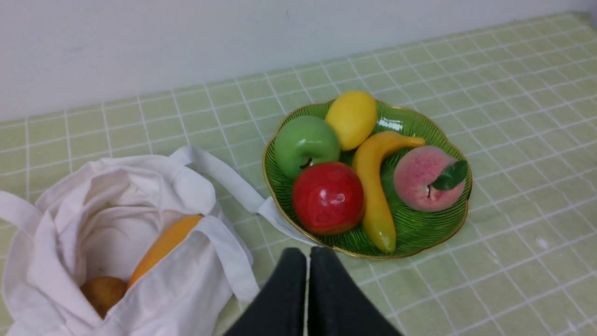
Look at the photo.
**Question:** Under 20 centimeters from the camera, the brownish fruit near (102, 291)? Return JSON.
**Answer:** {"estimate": false}

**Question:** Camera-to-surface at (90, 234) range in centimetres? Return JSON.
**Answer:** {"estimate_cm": 43.3}

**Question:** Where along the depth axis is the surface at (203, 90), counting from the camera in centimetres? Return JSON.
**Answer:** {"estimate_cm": 62.1}

